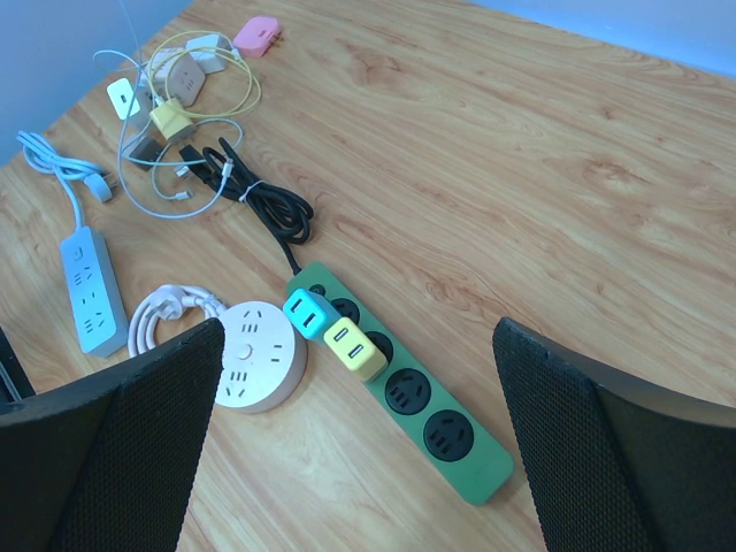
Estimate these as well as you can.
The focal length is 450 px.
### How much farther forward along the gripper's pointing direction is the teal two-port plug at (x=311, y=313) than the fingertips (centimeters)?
12.0

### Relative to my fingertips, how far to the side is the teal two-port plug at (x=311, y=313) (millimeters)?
39 to the left

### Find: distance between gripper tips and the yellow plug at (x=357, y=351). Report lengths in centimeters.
18.0

